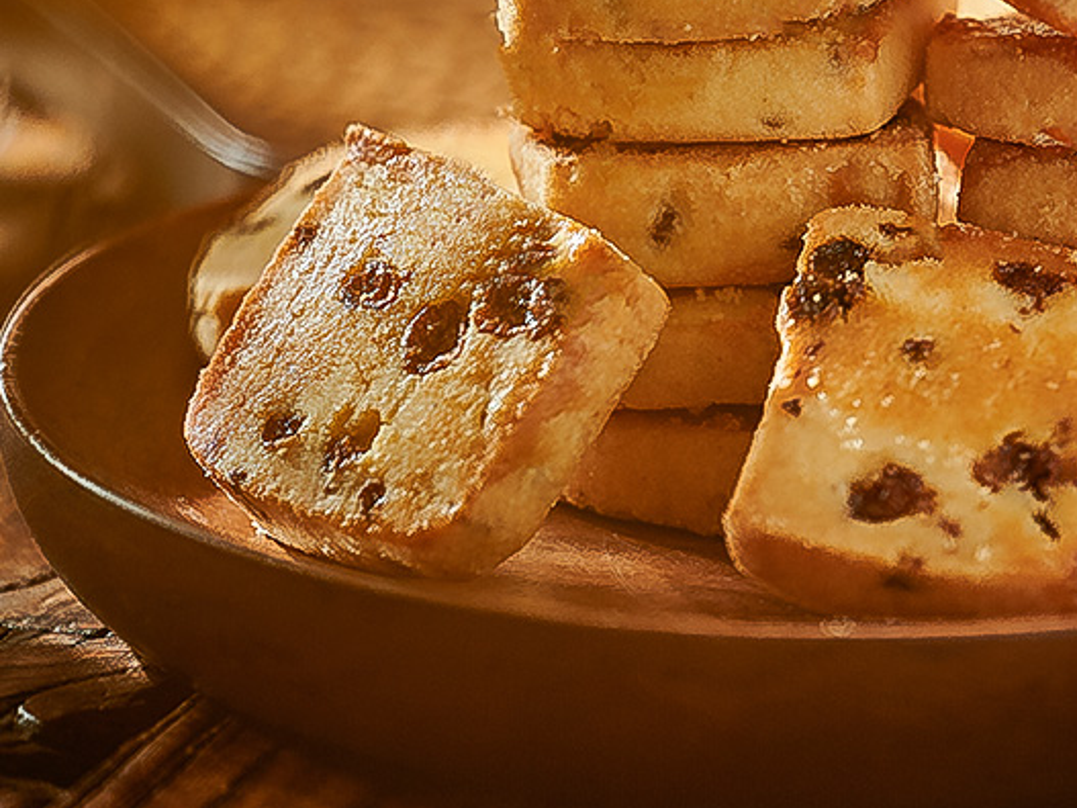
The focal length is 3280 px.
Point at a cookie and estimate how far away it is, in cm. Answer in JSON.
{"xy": [417, 365], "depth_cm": 31.2}
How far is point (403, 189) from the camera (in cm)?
32.5
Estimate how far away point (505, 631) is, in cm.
28.8
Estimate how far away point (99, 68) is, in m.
0.452
